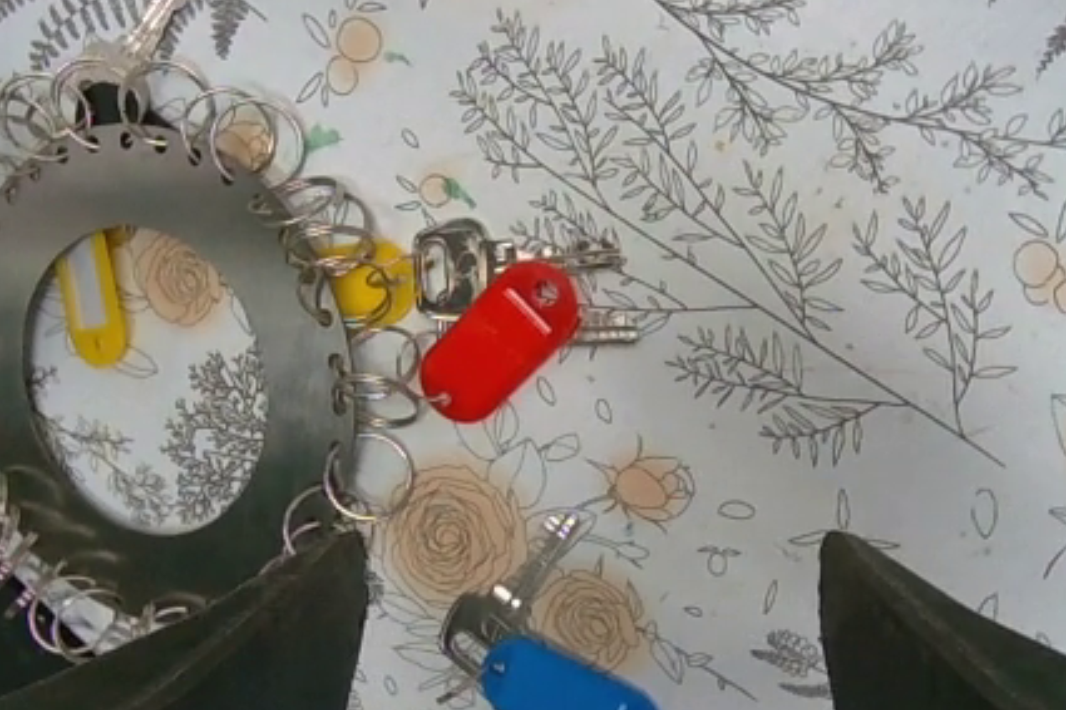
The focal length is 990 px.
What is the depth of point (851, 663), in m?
0.132
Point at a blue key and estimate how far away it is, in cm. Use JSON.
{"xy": [538, 688], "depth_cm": 24.9}
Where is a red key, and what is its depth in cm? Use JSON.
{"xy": [522, 319], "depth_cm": 23.6}
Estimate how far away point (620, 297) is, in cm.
23.5
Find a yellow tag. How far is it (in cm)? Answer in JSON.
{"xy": [91, 304], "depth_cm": 28.0}
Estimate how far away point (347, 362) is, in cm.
25.0
